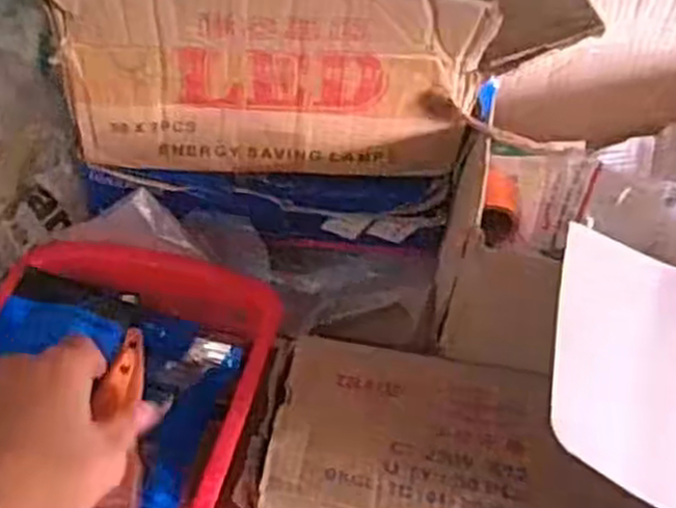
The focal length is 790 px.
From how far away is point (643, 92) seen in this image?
707 mm

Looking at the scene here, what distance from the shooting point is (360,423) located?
49.5cm

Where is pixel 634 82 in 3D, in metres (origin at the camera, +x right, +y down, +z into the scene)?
(0.243, -0.145, 0.702)

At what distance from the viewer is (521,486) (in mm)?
469

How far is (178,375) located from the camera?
0.537 meters

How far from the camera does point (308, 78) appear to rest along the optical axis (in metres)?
0.525

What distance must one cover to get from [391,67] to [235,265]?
0.178 meters

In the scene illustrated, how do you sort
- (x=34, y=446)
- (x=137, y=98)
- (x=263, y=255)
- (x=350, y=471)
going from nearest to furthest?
1. (x=34, y=446)
2. (x=350, y=471)
3. (x=137, y=98)
4. (x=263, y=255)

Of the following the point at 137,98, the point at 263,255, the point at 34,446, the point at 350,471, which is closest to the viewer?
the point at 34,446

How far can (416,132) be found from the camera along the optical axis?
0.559 m

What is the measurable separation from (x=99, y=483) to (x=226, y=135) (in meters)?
0.262

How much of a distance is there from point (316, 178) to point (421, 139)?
0.081 metres

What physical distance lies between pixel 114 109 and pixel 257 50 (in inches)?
4.29

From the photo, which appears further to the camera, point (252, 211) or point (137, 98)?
point (252, 211)

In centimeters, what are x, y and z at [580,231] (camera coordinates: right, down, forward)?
(11.9, -1.2, 41.9)

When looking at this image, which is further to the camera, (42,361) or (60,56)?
(60,56)

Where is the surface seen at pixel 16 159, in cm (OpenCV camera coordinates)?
(-26.6, -7.8, 62.1)

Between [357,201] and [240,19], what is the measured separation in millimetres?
176

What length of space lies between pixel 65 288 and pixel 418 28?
306 mm

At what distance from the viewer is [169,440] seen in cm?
51.9

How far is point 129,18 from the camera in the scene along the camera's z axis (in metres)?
0.476

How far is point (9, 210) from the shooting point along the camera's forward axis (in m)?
0.594

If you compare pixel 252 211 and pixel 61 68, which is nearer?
pixel 61 68
